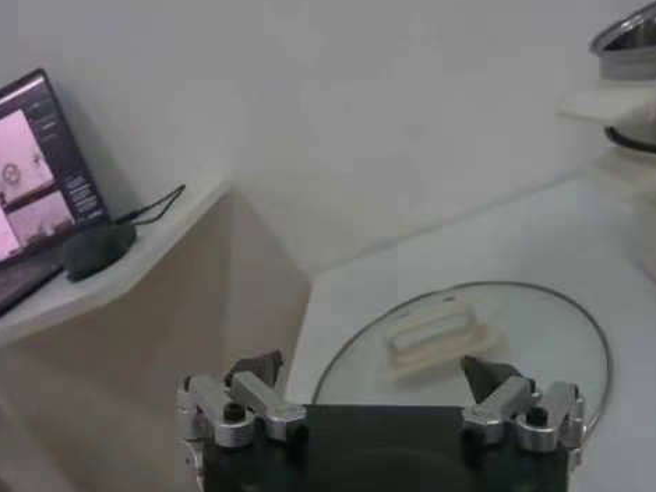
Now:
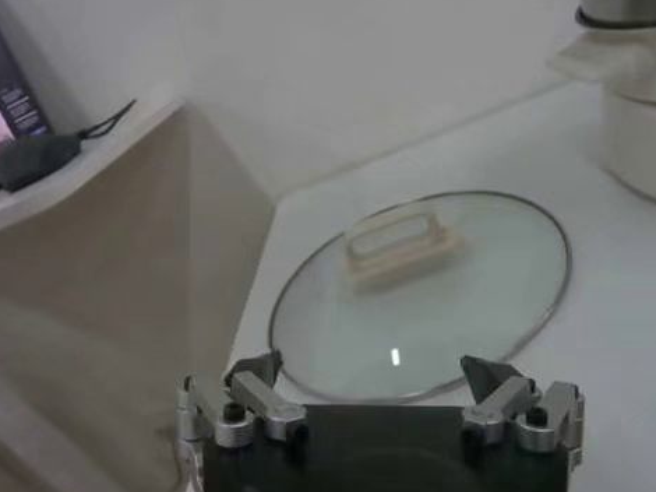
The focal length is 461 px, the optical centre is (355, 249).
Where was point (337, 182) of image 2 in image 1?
[371, 261]
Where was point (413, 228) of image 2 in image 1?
[453, 326]
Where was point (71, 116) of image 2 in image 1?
[125, 198]
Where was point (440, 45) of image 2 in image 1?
[471, 135]
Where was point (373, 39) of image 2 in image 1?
[407, 130]
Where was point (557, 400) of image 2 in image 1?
on the gripper
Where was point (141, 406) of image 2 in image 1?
[169, 475]
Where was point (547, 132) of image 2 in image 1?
[579, 221]
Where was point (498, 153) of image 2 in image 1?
[531, 240]
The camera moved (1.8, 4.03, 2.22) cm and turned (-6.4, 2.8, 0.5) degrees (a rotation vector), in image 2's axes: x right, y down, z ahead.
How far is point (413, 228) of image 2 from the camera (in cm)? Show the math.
Match in image 1: (453, 326)
Lens distortion: small
With the camera's turn undone = (453, 326) rotated by (6.4, -2.8, -0.5) degrees = (429, 273)
Shift in y = 273 - 228 = 45 px
Pixels from centre = 273 - 249 = 24 px
Depth = (focal length · move down - pixels from centre · move ahead) / shift = (461 · 4.03 - 24 · 2.22) / 45 = (1857.83 - 53.28) / 45 = 1804.55 / 45 = 40.1 cm
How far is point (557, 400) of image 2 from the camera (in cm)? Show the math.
Match in image 1: it moves with the camera, so can't triangulate
Depth ≈ 16.3 cm
